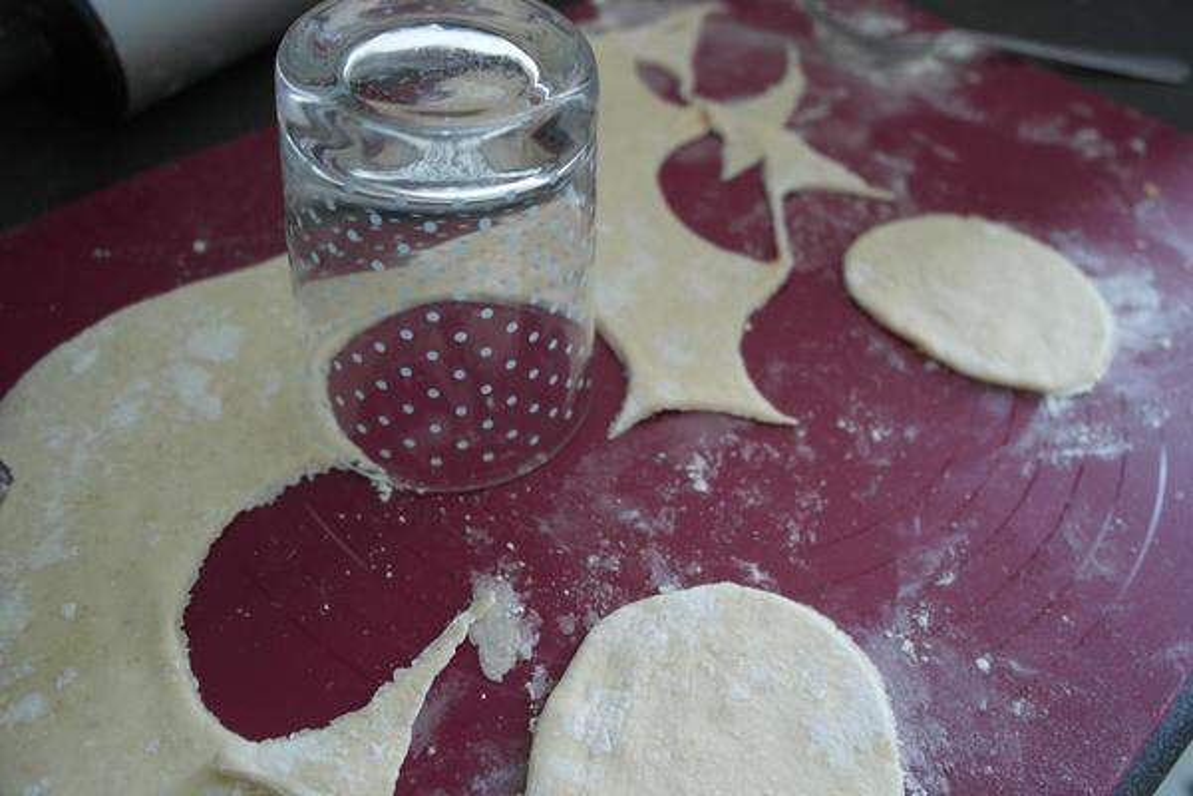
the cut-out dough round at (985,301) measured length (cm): 8.0
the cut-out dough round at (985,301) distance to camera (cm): 51.2
